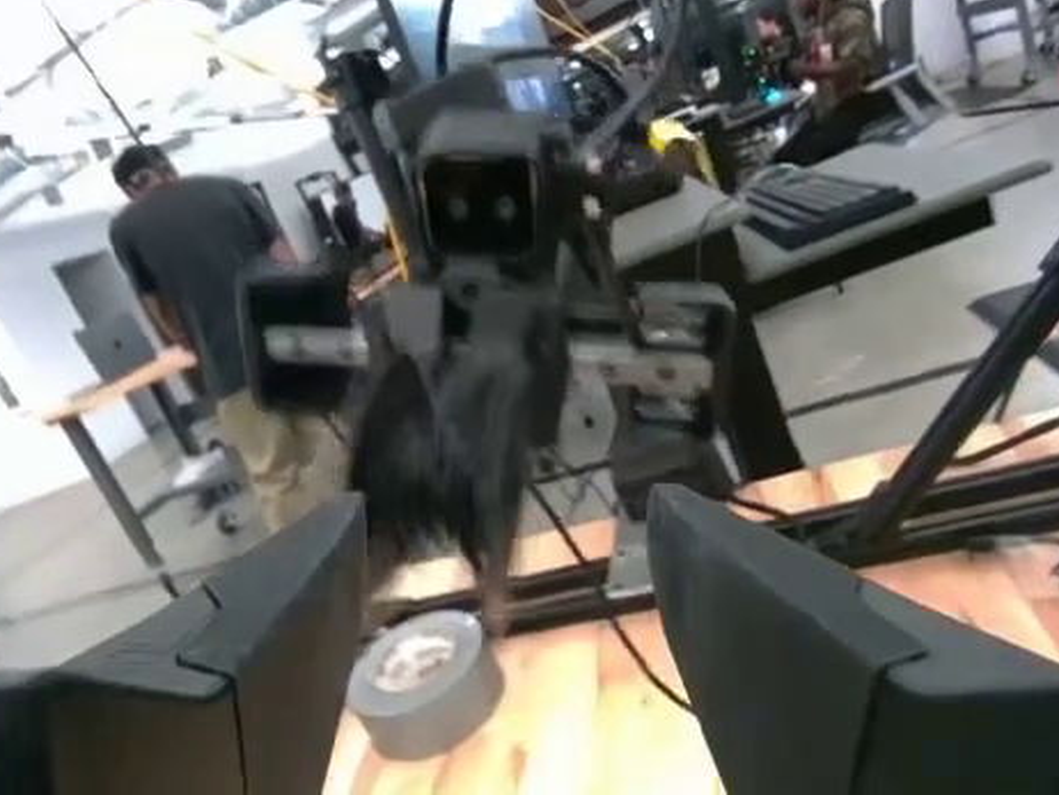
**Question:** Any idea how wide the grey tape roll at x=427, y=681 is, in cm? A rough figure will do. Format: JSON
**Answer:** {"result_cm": 12}

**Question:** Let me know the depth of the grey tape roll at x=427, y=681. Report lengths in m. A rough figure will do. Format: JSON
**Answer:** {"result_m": 0.64}

